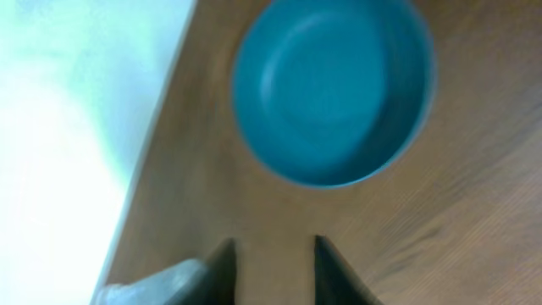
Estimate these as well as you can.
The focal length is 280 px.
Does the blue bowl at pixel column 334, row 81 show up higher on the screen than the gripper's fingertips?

yes

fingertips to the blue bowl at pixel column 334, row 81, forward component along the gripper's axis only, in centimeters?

24.1

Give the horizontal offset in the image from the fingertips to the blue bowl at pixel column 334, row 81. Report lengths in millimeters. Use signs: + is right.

72

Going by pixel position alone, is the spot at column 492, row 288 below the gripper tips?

yes

